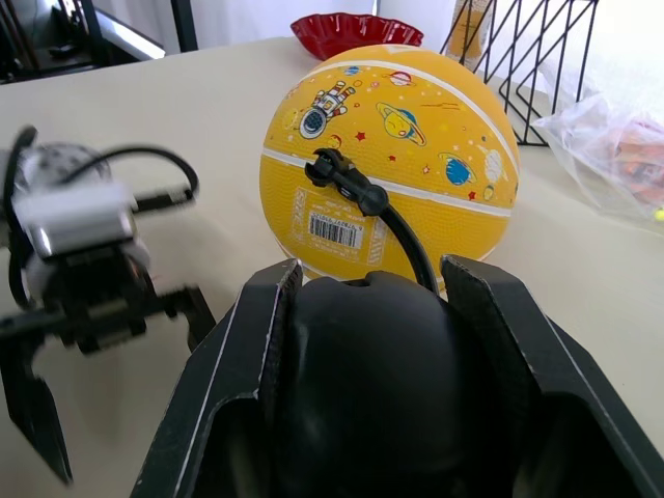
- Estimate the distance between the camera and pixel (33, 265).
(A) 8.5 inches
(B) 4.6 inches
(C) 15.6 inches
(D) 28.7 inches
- A
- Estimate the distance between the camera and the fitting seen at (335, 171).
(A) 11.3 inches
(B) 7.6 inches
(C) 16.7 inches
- B
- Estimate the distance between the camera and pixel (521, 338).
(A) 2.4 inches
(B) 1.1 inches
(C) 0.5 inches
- A
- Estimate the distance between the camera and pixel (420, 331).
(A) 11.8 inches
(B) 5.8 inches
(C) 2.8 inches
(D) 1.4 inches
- C
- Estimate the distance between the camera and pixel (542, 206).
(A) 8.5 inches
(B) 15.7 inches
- B
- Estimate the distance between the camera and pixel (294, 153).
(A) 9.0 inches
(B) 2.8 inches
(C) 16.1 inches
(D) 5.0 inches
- A
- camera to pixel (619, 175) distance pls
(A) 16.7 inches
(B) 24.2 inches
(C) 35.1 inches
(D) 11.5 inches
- A
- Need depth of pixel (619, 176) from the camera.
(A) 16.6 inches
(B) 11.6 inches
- A
